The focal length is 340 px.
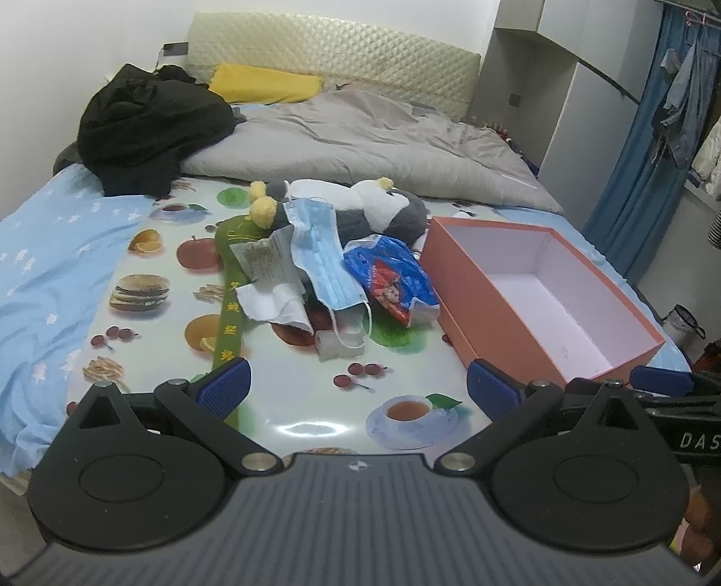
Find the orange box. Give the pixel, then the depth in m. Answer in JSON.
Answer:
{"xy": [478, 298], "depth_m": 0.420}

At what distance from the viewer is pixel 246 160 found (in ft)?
2.411

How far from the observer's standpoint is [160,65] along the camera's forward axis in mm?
1479

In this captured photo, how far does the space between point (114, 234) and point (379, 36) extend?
1.885 m

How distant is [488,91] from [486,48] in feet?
1.044

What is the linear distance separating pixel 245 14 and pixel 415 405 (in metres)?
2.146

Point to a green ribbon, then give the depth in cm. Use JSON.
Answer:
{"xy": [230, 311], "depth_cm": 40.1}

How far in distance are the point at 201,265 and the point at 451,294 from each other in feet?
1.286

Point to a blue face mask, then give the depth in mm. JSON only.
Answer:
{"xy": [322, 253], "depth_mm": 478}

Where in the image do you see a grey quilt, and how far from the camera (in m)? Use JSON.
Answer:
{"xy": [361, 149], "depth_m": 0.861}

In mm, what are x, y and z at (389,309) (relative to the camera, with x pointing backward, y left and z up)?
(-458, -40, -34)

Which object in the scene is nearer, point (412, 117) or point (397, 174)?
point (397, 174)

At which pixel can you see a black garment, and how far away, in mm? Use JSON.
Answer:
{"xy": [149, 126], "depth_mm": 611}

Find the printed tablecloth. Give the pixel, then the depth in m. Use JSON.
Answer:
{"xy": [149, 289], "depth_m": 0.432}

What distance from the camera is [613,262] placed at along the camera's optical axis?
6.620 feet

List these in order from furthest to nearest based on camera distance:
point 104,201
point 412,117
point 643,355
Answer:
point 412,117 > point 104,201 > point 643,355

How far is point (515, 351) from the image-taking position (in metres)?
0.352

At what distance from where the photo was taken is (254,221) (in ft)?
1.623

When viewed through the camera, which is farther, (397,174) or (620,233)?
(620,233)

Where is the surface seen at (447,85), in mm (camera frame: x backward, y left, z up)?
(-1855, -560, 1279)

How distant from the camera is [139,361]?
0.337 m

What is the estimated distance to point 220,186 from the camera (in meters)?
0.715

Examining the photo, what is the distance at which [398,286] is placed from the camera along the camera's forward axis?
0.466 meters
